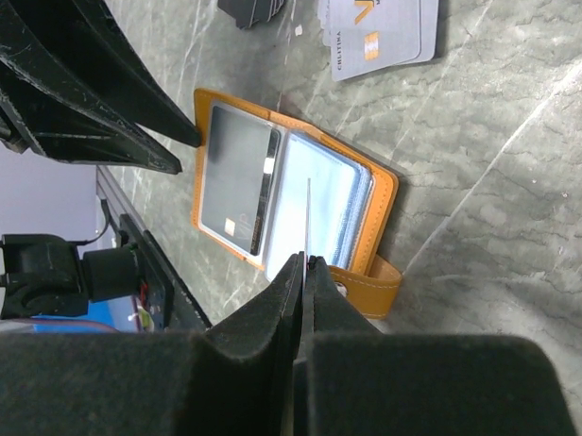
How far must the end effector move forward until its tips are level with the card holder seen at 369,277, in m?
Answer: 0.012m
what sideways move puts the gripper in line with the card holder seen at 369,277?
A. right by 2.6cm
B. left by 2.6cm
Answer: A. right by 2.6cm
